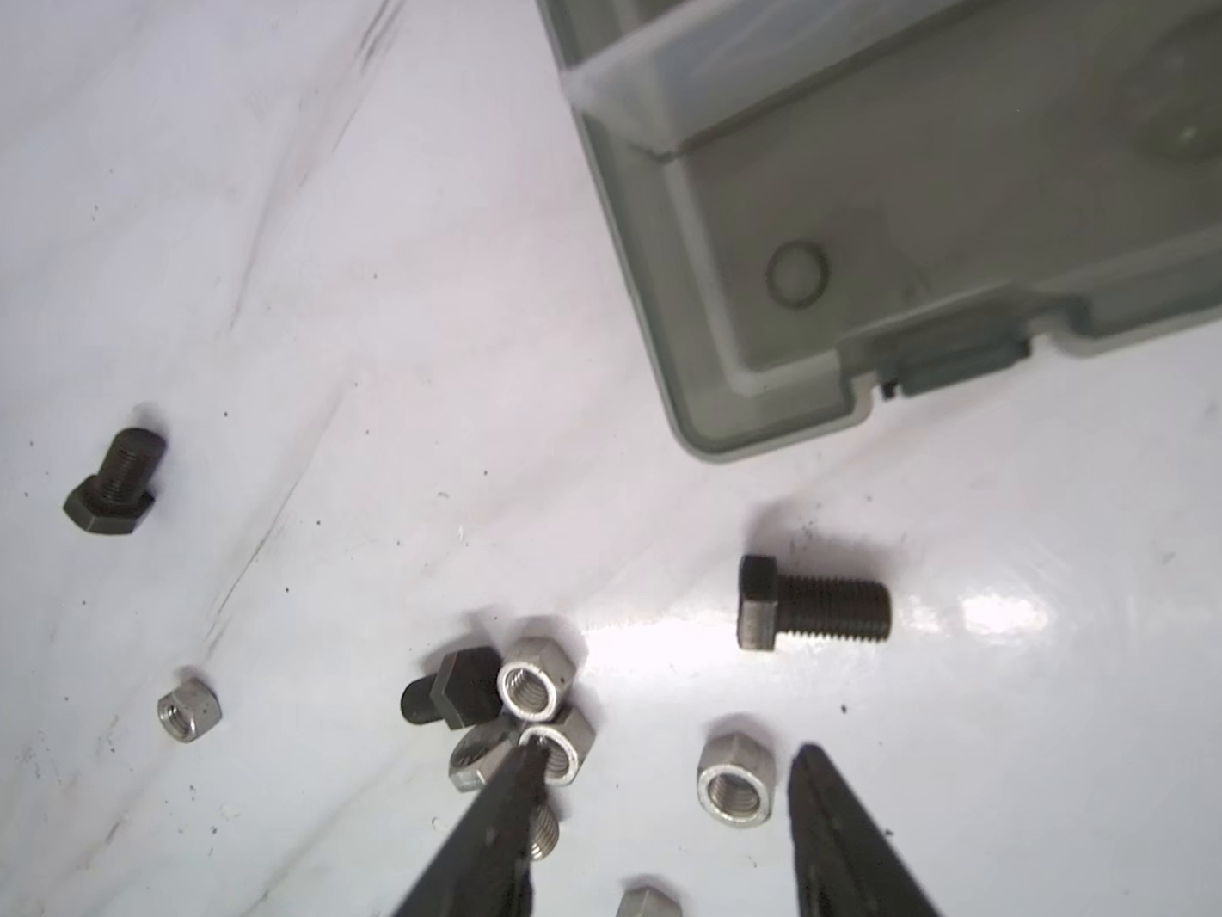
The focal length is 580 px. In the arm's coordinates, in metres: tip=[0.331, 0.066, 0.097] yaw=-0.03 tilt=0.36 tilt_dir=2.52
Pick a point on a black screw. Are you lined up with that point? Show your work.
Black screw: pixel (781, 602)
Spot straight below the gripper: (731, 577)
Error right in the image ≈ 0.014 m
Error up in the image ≈ -0.004 m
Image right, in the arm's axes = (cos(yaw), sin(yaw)) = (cos(-0.03), sin(-0.03)) = (1.000, -0.030)
Image up, in the arm's axes = (-sin(yaw), cos(yaw)) = (0.030, 1.000)
Move = error right · image right + error up · image up = 0.014 · (1.000, -0.030) + (-0.004) · (0.030, 1.000) = (0.014, -0.004) m
Target = tip + move = (0.331, 0.066) + (0.014, -0.004) = (0.345, 0.062) m
Length of the move = √(0.014² + (-0.004)²) = 0.015 m
Lined up (within 0.02 m)? 0.015 < 0.02, so yes
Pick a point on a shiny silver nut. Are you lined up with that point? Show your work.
Shiny silver nut: pixel (191, 710)
Spot straight below the gripper: (731, 577)
Error right in the image ≈ -0.247 m
Error up in the image ≈ -0.103 m
Image right, in the arm's axes = (cos(yaw), sin(yaw)) = (cos(-0.03), sin(-0.03)) = (1.000, -0.030)
Image up, in the arm's axes = (-sin(yaw), cos(yaw)) = (0.030, 1.000)
Move = error right · image right + error up · image up = -0.247 · (1.000, -0.030) + (-0.103) · (0.030, 1.000) = (-0.250, -0.096) m
Target = tip + move = (0.331, 0.066) + (-0.250, -0.096) = (0.081, -0.030) m
Length of the move = √((-0.250)² + (-0.096)²) = 0.268 m
Lined up (within 0.02 m)? 0.268 ≥ 0.02, so no
